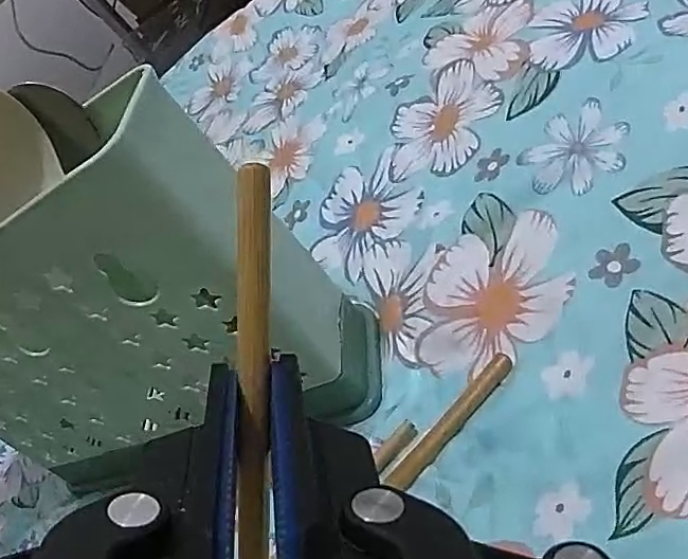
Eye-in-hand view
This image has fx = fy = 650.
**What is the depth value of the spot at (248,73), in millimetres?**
499 millimetres

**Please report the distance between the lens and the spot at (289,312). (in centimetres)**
22.1 centimetres

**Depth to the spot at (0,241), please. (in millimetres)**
188 millimetres

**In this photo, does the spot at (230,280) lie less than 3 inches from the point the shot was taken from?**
nope

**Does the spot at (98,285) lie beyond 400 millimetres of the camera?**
nope

